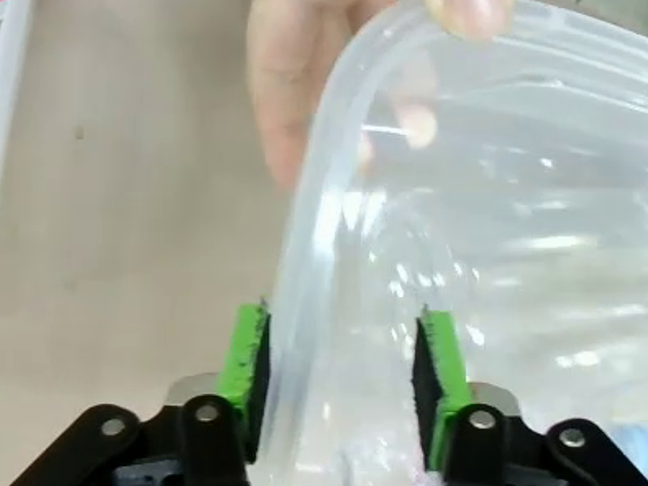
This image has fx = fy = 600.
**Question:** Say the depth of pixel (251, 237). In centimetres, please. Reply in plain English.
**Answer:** Depth: 35.8 cm.

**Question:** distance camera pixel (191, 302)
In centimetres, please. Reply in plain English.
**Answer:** Its depth is about 35.7 cm.

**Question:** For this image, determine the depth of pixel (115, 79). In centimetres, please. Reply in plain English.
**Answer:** Roughly 31.9 cm.

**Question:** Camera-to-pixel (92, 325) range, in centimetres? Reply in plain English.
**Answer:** Roughly 34.6 cm.

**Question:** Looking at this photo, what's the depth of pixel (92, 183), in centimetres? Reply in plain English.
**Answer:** 32.8 cm or so.

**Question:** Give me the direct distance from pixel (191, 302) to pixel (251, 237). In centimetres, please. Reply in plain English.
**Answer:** Somewhere around 5.5 cm.

